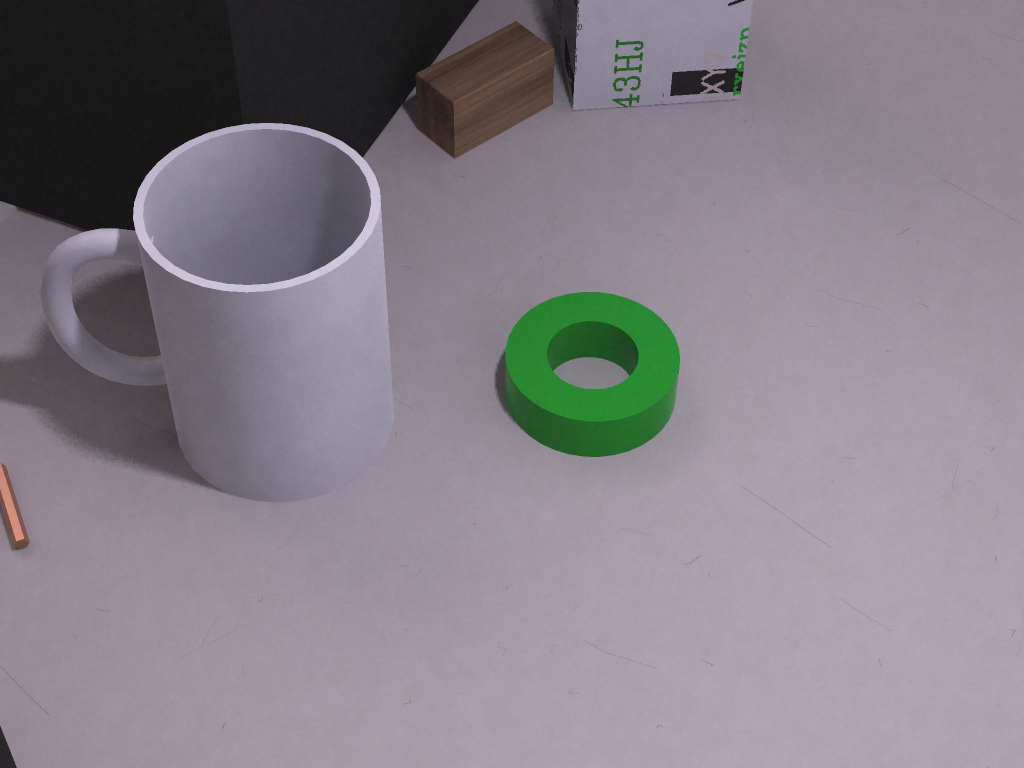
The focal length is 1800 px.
Query: From the camera, how far is the spot at pixel (50, 754) in inches? Round it. Return JSON.
Result: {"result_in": 21}
Query: Estimate the distance between the camera and the mug at pixel (258, 351). (Unit: inches) Round it. Return JSON.
Result: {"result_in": 22}
Query: Compute the depth of the spot at pixel (823, 463) in camera coordinates. (Unit: inches) Round it. Return JSON.
Result: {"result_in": 24}
Query: I want to know how far the block at pixel (485, 89) is from the camera. (Unit: inches) Round it. Return JSON.
Result: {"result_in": 28}
Query: Is the spot at pixel (872, 746) out past 9.3 inches from the camera? Return JSON.
Result: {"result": true}
Query: What is the distance between the mug at pixel (258, 351) and the block at pixel (485, 89), measured point to point in inches? Round it. Return JSON.
Result: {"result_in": 8}
Query: How far are the spot at pixel (351, 449) and the spot at pixel (513, 75) from each other in inches? Round it. Return JSON.
Result: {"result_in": 8}
